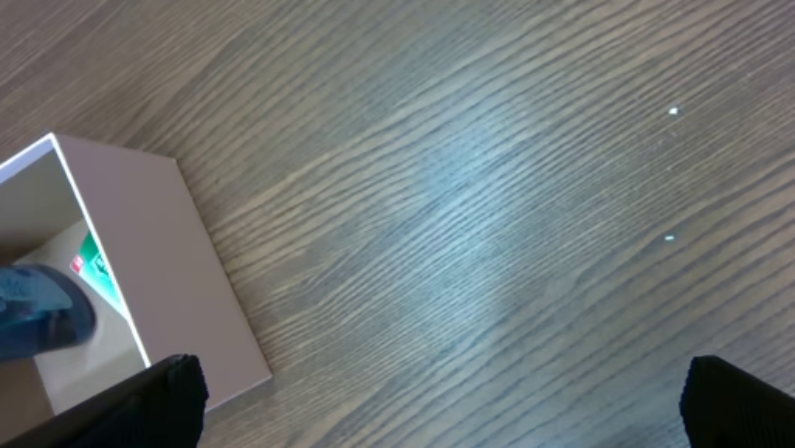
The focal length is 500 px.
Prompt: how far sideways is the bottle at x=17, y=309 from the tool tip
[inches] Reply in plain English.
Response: The left-right offset of the bottle at x=17, y=309 with respect to the end effector is 11.4 in left.

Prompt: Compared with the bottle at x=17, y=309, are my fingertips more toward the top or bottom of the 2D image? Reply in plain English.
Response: The fingertips are nearer the bottom of the 2D image than the bottle at x=17, y=309.

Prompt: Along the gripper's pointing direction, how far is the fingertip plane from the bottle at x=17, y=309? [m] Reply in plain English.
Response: Looking down the gripper's axis, the fingertips are behind the bottle at x=17, y=309 by 0.206 m.

